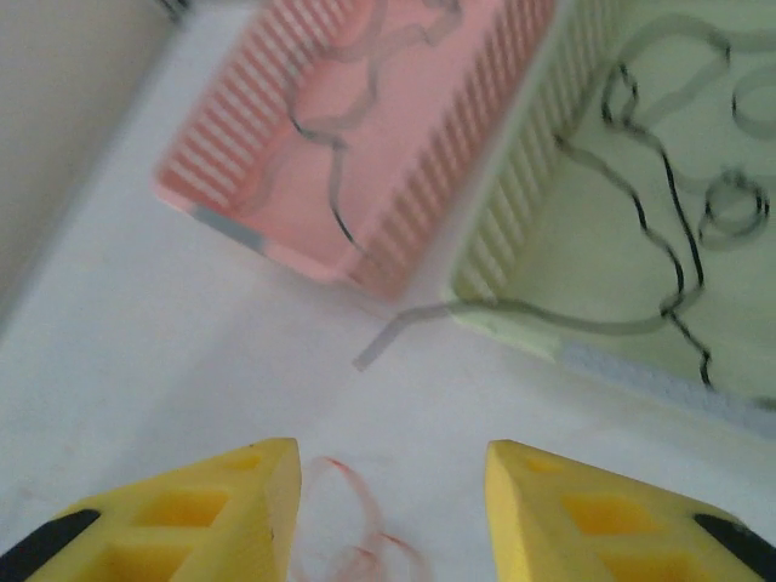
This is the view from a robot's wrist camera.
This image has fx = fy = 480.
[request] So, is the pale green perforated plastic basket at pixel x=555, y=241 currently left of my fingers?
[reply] Nope.
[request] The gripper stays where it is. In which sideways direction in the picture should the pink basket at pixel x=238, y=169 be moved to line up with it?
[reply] Right.
